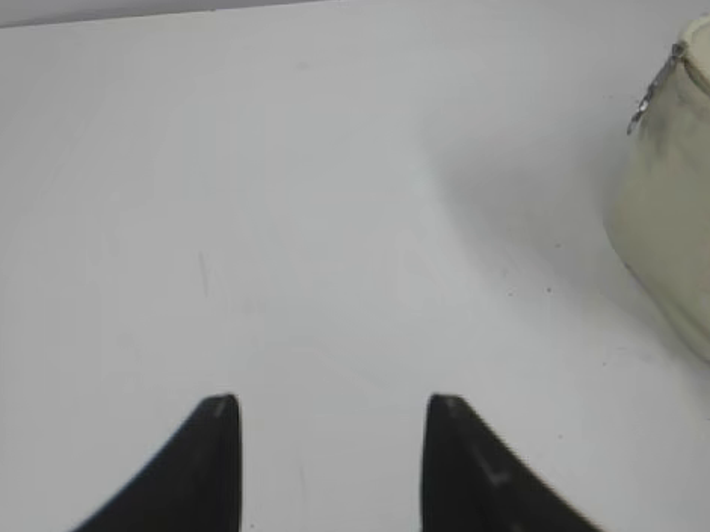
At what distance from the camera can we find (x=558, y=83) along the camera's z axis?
0.607 m

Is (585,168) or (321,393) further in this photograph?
(585,168)

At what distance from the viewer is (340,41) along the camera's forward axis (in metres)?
0.649

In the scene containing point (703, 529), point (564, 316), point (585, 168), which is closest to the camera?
point (703, 529)

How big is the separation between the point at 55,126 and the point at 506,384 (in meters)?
0.390

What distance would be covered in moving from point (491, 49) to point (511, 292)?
0.270 meters

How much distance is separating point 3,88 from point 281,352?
35.9 centimetres

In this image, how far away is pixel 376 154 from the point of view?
1.797 ft

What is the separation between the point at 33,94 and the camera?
593 millimetres

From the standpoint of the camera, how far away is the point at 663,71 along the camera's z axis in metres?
0.401

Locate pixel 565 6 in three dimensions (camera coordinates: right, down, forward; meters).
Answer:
(0.190, -0.235, 0.685)

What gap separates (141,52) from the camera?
63.5 centimetres

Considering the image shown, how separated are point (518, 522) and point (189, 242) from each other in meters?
0.424

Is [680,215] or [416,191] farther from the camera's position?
[416,191]

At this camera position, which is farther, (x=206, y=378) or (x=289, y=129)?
(x=289, y=129)

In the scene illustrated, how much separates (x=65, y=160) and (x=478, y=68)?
0.338m

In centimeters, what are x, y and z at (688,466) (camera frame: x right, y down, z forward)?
(16.6, 10.0, 38.8)

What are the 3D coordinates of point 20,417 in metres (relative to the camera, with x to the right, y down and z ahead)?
(-0.181, 0.082, 0.398)

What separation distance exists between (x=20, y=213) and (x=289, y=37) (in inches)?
11.15

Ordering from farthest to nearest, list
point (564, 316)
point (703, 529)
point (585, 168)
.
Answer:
point (585, 168), point (564, 316), point (703, 529)

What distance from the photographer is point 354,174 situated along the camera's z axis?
532 mm

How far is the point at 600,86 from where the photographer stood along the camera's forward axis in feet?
1.983

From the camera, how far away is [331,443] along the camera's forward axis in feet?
1.285
